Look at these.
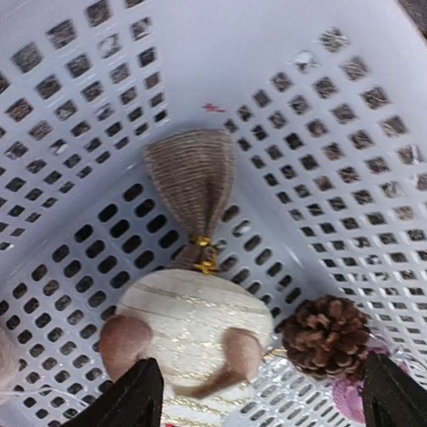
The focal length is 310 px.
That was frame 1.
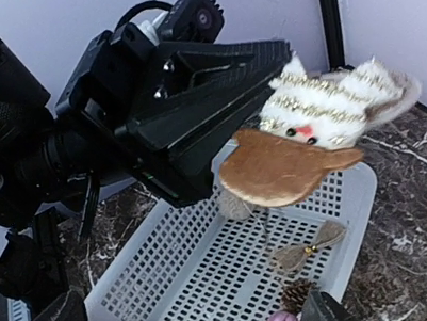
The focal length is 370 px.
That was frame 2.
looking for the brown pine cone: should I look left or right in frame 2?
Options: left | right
right
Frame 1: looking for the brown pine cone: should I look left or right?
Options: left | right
right
